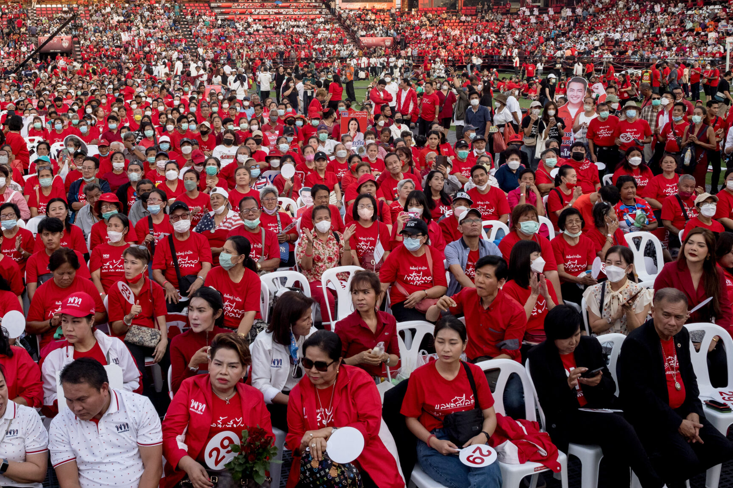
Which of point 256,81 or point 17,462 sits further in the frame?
point 256,81

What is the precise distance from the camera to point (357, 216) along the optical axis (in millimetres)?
6850

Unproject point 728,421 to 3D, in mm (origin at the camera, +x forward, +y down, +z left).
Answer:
(4453, 1085, -2222)

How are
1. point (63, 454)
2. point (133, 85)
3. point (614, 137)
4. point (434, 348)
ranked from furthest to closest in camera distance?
point (133, 85) > point (614, 137) > point (434, 348) > point (63, 454)

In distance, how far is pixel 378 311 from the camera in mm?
4784

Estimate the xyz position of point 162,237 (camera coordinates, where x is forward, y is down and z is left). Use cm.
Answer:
(622, -6, 178)

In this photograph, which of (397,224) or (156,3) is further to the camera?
(156,3)

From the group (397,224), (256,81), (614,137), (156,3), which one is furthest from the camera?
(156,3)

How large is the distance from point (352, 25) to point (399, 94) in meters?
31.9

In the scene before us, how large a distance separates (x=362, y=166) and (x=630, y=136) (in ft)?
13.3

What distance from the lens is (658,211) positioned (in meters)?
7.97

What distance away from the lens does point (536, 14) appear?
47.7 m

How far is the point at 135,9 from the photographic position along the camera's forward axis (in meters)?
44.8

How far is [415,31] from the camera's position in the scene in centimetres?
4669

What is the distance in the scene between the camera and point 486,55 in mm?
37651

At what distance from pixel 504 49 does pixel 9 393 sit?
131 feet

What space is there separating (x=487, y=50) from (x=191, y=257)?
119 feet

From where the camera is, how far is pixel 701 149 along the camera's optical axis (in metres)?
9.88

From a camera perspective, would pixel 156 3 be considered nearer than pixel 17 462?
No

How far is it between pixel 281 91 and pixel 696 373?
21150 millimetres

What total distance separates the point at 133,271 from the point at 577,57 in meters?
31.7

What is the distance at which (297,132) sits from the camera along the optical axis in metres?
12.6

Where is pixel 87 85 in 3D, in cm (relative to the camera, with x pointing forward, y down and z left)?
(2449, -551, 967)
